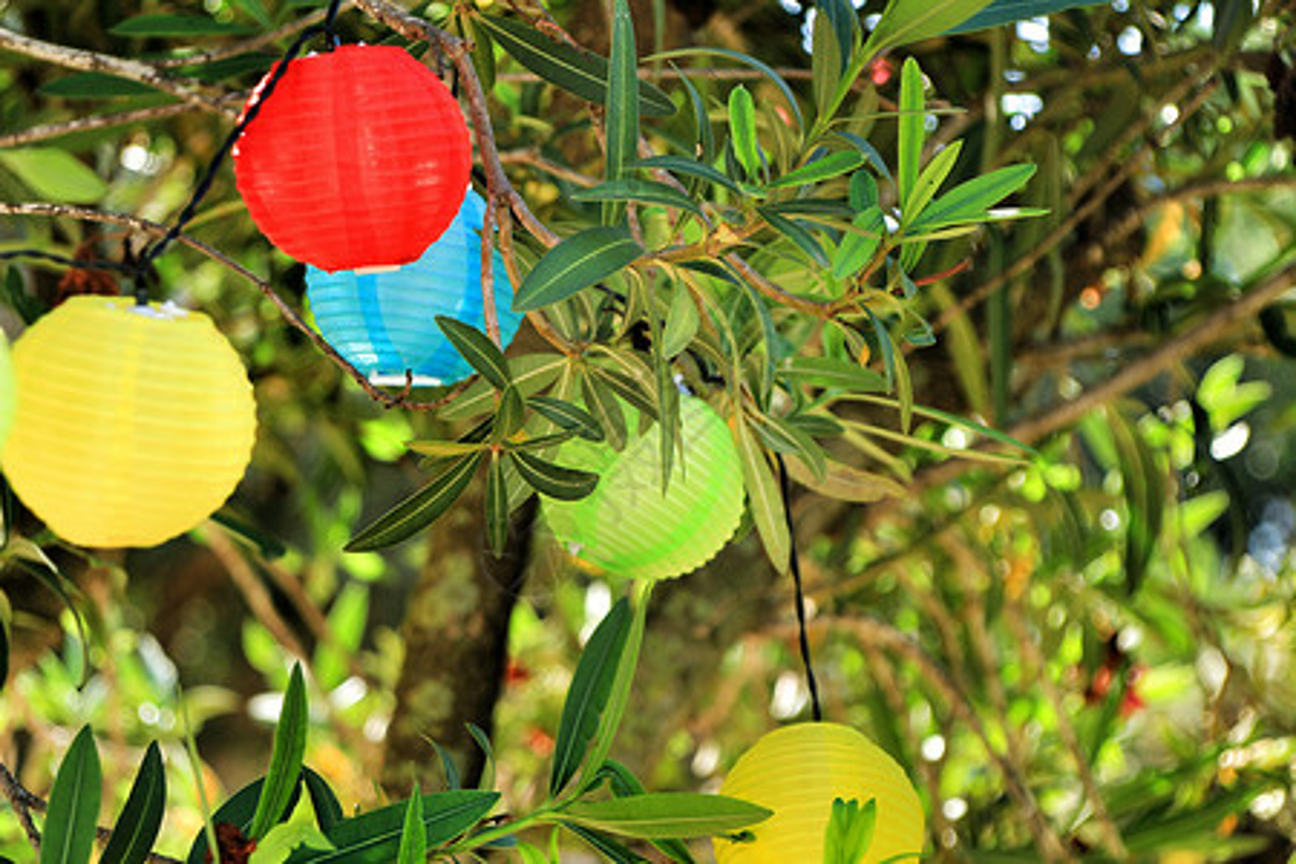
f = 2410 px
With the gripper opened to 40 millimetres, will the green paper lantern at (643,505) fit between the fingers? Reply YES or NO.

NO

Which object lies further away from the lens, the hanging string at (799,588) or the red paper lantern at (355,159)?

hanging string

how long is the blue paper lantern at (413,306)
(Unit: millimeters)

69

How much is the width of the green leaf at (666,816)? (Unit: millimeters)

15

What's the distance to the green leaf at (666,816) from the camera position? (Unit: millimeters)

847

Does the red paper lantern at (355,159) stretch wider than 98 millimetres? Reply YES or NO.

NO

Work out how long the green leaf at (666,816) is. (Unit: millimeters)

73

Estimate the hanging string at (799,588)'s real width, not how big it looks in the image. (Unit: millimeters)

3

